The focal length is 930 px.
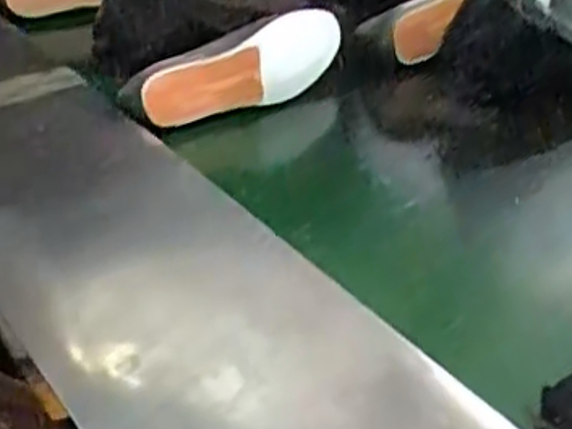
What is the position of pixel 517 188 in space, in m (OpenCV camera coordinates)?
(0.282, -0.032, 1.155)

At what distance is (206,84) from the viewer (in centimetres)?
97.6

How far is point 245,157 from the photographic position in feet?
3.534

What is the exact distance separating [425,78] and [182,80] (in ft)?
1.021

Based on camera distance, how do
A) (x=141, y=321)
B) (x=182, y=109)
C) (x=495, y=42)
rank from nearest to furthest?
(x=182, y=109) → (x=495, y=42) → (x=141, y=321)

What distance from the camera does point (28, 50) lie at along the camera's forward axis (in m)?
1.304

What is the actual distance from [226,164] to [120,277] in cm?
45.7

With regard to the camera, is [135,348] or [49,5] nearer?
[49,5]

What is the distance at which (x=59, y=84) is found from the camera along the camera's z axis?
1.015m

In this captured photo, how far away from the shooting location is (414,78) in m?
1.102

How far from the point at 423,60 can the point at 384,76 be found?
0.160ft

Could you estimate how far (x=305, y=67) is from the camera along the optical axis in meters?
1.097

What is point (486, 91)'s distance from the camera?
1089 millimetres

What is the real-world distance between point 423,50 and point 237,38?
0.236m

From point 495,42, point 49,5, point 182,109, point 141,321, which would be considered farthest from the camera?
point 141,321

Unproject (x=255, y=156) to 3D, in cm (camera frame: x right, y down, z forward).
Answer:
(-3.6, -6.8, 108.0)

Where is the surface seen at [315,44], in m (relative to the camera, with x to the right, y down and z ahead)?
(0.034, -0.199, 1.086)

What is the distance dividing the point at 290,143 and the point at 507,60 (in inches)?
10.39

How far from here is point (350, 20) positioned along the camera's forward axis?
148.5cm

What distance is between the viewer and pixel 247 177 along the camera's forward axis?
1.102 metres

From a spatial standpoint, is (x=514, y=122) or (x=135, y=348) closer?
(x=514, y=122)

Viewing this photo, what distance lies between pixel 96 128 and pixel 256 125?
184 millimetres

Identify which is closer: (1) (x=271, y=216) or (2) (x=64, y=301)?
(1) (x=271, y=216)
